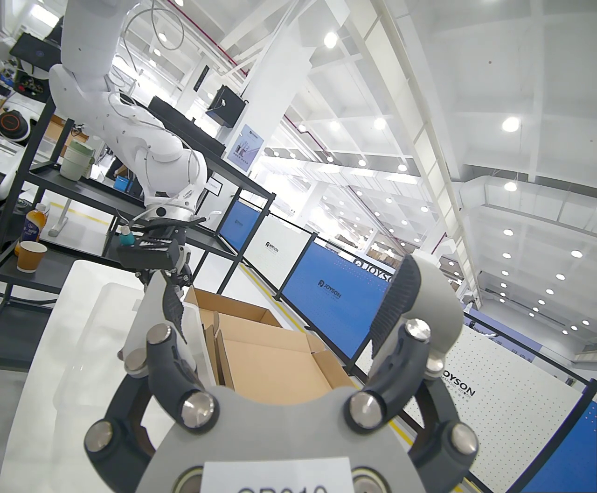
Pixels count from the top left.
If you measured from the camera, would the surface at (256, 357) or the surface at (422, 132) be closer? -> surface at (256, 357)
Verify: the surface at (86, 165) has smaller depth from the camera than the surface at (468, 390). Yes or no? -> Yes.
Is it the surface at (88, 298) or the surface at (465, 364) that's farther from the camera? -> surface at (465, 364)
